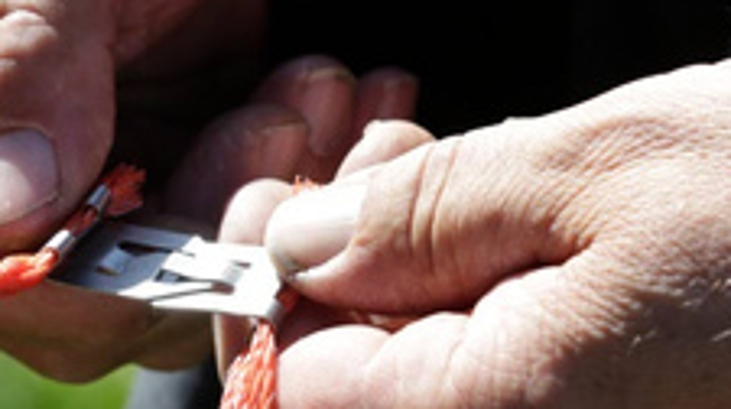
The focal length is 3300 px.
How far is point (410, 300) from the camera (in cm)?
49.4
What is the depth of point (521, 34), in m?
0.589
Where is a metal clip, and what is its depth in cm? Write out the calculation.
Position in the image: (173, 271)
Opposite edges: (69, 254), (281, 287)
Span in pixels = sqrt((281 - 69)^2 + (287 - 254)^2) = 215 px
Real span: about 3.3 cm
Depth = focal length * real span / span in pixels = 3300 * 3.3 / 215 = 50.7 cm
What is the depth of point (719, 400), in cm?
45.4
